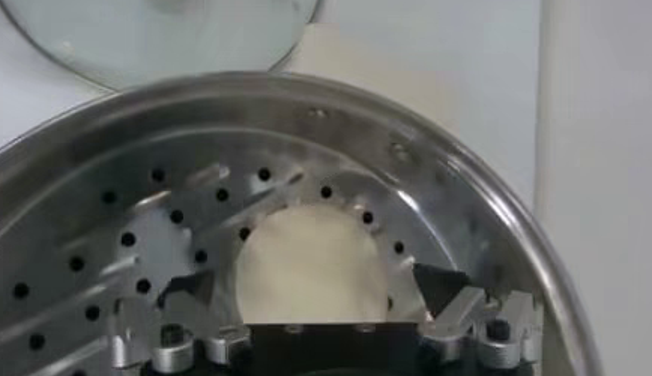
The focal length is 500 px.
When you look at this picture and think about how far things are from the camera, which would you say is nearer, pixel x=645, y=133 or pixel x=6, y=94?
Pixel x=6, y=94
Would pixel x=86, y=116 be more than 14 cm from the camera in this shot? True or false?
True
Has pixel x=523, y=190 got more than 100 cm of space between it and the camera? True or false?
False
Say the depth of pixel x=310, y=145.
25.9 cm
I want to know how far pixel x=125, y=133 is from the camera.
21.8 cm
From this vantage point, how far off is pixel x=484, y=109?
47.9 cm
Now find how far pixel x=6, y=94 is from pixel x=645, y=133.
50.7 cm
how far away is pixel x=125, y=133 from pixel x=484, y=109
35.9 cm
